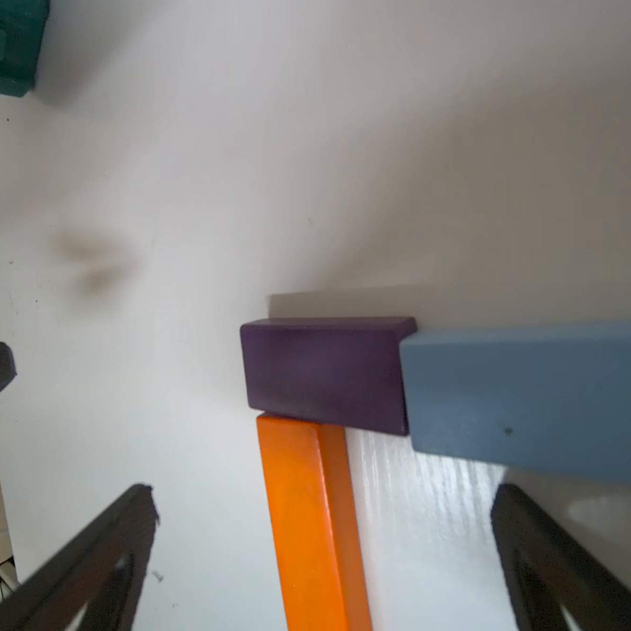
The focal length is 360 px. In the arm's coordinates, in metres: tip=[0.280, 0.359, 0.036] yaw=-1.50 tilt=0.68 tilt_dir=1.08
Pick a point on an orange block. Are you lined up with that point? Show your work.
Orange block: at (312, 518)
Where the gripper would land if it went straight down: (372, 459)
Offset right in the image ≈ -0.017 m
Offset up in the image ≈ -0.021 m
Image right, in the arm's axes = (cos(yaw), sin(yaw)) = (cos(-1.50), sin(-1.50)) = (0.071, -0.997)
Image up, in the arm's axes = (-sin(yaw), cos(yaw)) = (0.997, 0.071)
Move = offset right × image right + offset up × image up = -0.017 × (0.071, -0.997) + (-0.021) × (0.997, 0.071) = (-0.022, 0.015) m
Goal = tip + move = (0.280, 0.359) + (-0.022, 0.015) = (0.258, 0.374) m
Distance to move = √((-0.022)² + 0.015²) = 0.027 m
Lined up (within 0.02 m)? 0.027 ≥ 0.02, so no
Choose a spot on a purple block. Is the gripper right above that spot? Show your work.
Purple block: at (325, 374)
Where the gripper would land if it went straight down: (372, 459)
Offset right in the image ≈ -0.010 m
Offset up in the image ≈ 0.030 m
Image right, in the arm's axes = (cos(yaw), sin(yaw)) = (cos(-1.50), sin(-1.50)) = (0.071, -0.997)
Image up, in the arm's axes = (-sin(yaw), cos(yaw)) = (0.997, 0.071)
Move = offset right × image right + offset up × image up = -0.010 × (0.071, -0.997) + 0.030 × (0.997, 0.071) = (0.029, 0.012) m
Goal = tip + move = (0.280, 0.359) + (0.029, 0.012) = (0.309, 0.371) m
Distance to move = √(0.029² + 0.012²) = 0.031 m
Lined up (within 0.02 m)? 0.031 ≥ 0.02, so no
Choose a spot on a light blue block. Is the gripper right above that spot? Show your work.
Light blue block: at (570, 402)
Where the gripper would land if it went straight down: (372, 459)
Offset right in the image ≈ 0.052 m
Offset up in the image ≈ 0.033 m
Image right, in the arm's axes = (cos(yaw), sin(yaw)) = (cos(-1.50), sin(-1.50)) = (0.071, -0.997)
Image up, in the arm's axes = (-sin(yaw), cos(yaw)) = (0.997, 0.071)
Move = offset right × image right + offset up × image up = 0.052 × (0.071, -0.997) + 0.033 × (0.997, 0.071) = (0.037, -0.050) m
Goal = tip + move = (0.280, 0.359) + (0.037, -0.050) = (0.317, 0.309) m
Distance to move = √(0.037² + (-0.050)²) = 0.062 m
Lined up (within 0.02 m)? 0.062 ≥ 0.02, so no
